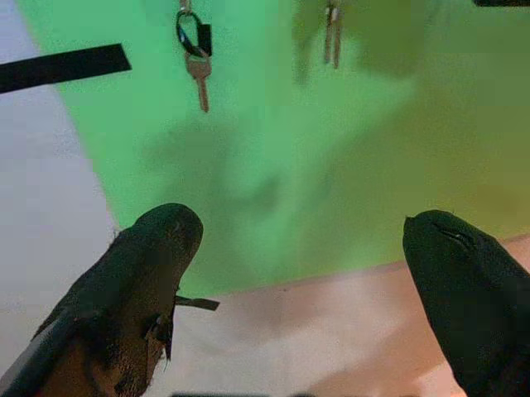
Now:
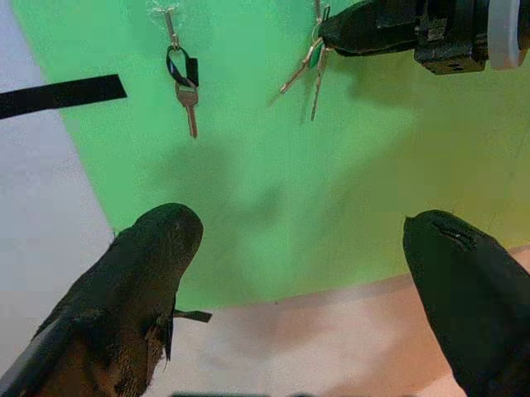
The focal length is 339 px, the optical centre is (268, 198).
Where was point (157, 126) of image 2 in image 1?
[162, 102]
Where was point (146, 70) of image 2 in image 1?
[150, 42]
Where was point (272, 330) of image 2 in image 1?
[275, 316]
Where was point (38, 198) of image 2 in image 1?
[34, 182]
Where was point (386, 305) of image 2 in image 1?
[387, 288]
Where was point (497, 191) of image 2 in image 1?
[499, 171]
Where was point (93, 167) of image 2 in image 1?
[94, 147]
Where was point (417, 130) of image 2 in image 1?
[425, 108]
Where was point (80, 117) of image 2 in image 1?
[80, 93]
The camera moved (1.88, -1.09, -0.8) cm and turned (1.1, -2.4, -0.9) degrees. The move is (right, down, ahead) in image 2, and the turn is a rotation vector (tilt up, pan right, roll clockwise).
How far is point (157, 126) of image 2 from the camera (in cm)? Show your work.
Same point in image 1: (162, 102)
Lens distortion: small
With the camera's turn undone = (162, 102) rotated by (-1.1, 2.4, 0.9) degrees = (179, 109)
Disparity in x = 179 - 157 = 22 px
Pixels from centre = 179 - 268 = -89 px
Depth = (focal length · move right - pixels from centre · move ahead) / disparity = (339 · 1.88 - (-89) · (-0.8)) / 22 = (637.32 - 71.2) / 22 = 566.12 / 22 = 25.7 cm
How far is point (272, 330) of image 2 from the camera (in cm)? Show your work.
Same point in image 1: (275, 316)
Lens distortion: small
With the camera's turn undone = (275, 316) rotated by (-1.1, 2.4, 0.9) degrees = (287, 324)
Disparity in x = 287 - 272 = 15 px
Pixels from centre = 287 - 268 = 19 px
Depth = (focal length · move right - pixels from centre · move ahead) / disparity = (339 · 1.88 - 19 · (-0.8)) / 15 = (637.32 - (-15.2)) / 15 = 652.52 / 15 = 43.5 cm
